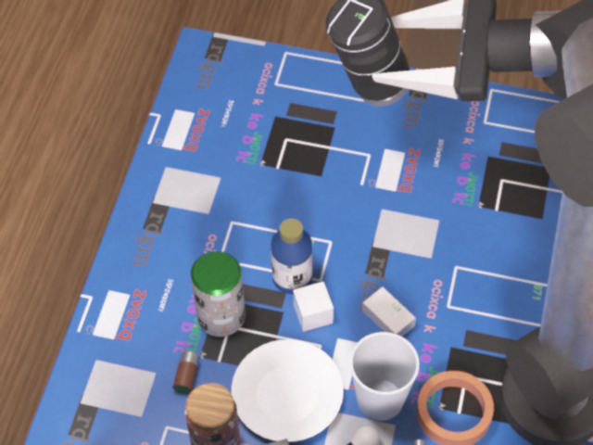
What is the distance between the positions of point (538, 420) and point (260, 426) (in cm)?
35.4

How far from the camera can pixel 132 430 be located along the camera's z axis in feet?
5.37

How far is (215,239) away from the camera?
1793 millimetres

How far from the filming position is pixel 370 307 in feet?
5.59

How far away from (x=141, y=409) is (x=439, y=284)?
0.44m

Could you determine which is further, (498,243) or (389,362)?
(498,243)

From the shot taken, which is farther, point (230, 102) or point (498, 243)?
point (230, 102)

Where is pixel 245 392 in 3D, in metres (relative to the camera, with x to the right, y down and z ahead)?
(-0.067, 0.223, 1.651)

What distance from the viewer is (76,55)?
2.89m

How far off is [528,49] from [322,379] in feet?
1.65

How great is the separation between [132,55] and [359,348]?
148.6 centimetres

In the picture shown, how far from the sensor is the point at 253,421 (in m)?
1.63

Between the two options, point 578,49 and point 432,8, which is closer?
point 578,49

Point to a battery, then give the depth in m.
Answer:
(186, 373), 1.651 m

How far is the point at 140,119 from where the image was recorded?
9.160ft

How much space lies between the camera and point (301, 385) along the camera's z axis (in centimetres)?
166.5

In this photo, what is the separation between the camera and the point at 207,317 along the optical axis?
1666 millimetres

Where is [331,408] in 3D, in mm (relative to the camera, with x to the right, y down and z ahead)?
(45, 241, 1635)

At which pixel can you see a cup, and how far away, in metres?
(383,374), 1.657 metres
